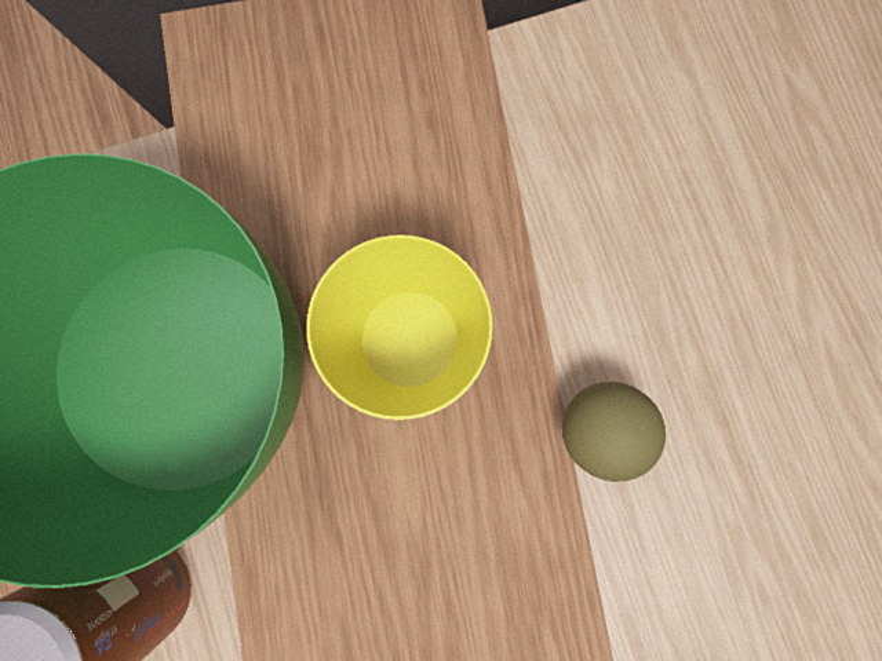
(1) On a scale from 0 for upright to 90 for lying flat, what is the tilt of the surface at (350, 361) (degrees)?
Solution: about 12 degrees
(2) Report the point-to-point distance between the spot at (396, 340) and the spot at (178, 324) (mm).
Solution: about 157 millimeters
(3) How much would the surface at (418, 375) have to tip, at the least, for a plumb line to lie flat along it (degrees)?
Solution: about 90 degrees
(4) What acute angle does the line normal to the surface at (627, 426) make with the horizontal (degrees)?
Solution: about 79 degrees
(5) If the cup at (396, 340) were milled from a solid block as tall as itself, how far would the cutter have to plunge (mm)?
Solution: about 87 millimeters
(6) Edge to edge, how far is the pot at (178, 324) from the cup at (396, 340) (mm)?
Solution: about 9 millimeters
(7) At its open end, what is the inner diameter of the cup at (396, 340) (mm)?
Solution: about 97 millimeters
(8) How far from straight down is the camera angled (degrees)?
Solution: about 6 degrees
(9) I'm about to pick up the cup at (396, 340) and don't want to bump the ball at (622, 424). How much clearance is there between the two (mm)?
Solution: about 72 millimeters
